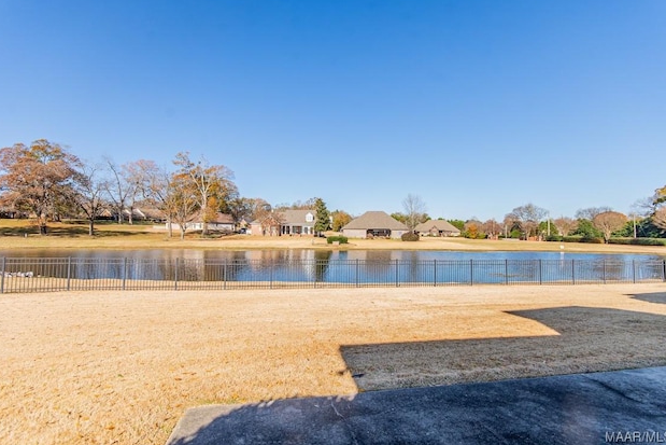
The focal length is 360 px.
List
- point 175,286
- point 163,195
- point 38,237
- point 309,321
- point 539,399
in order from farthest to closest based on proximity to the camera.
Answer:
point 163,195 > point 38,237 > point 175,286 > point 309,321 > point 539,399

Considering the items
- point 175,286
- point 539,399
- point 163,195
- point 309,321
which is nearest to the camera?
point 539,399

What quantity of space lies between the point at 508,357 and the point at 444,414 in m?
2.81

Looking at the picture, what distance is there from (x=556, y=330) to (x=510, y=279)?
1561 centimetres

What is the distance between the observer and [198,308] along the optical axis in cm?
1044

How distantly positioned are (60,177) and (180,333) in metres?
58.5

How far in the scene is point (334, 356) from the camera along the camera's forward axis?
6.29 meters

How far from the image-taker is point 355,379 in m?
5.25

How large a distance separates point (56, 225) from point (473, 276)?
70.0 m

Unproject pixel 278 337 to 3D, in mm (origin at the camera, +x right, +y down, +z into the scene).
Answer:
(-1147, 2406, 7434)

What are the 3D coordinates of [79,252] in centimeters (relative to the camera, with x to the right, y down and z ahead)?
(-2569, 307, 3585)

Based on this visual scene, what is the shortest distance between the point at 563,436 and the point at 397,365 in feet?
8.26

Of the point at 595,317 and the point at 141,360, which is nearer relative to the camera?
the point at 141,360

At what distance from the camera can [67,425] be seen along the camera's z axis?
396cm

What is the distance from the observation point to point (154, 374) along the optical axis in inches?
212

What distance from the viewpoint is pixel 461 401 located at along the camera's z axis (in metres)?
4.45

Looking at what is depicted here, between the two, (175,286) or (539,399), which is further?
(175,286)

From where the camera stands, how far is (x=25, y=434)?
3768mm

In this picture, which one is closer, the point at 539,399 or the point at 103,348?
the point at 539,399

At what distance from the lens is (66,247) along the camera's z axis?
40650mm

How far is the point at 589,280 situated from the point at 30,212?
7368 cm

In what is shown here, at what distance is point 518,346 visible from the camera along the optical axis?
22.8 ft

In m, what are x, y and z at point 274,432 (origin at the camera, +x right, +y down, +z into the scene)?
(-0.61, 2.19, 3.71)
